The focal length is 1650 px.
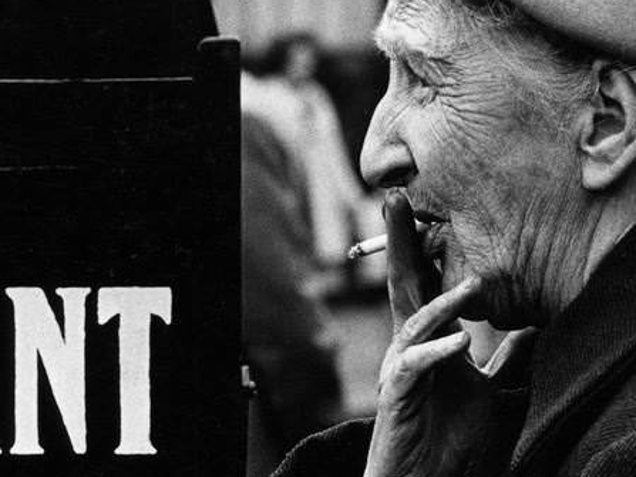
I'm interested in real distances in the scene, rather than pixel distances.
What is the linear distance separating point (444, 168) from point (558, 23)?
0.65 feet

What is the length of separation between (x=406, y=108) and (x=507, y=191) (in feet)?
0.45

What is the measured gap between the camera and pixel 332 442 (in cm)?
196

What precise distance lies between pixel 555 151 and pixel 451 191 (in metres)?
0.12

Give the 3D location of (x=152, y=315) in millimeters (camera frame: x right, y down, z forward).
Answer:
(-165, 77, 1651)

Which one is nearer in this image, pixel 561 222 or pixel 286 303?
pixel 561 222

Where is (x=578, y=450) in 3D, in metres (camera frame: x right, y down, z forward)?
(0.22, 0.18, 1.42)

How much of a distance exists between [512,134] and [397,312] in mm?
326

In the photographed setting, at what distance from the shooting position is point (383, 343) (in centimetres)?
1008

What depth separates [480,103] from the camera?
1562 mm

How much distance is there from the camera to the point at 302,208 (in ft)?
21.9

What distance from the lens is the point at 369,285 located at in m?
12.2

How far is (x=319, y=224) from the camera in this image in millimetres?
11355

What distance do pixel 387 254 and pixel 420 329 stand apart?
5.3 inches

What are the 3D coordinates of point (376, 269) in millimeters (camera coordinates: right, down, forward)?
(424, 228, 12054)

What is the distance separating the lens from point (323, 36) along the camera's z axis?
543 inches

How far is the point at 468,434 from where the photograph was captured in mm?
1787

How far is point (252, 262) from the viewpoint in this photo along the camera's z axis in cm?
485

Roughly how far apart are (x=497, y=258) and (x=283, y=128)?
4.74 metres

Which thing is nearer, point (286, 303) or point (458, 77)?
point (458, 77)
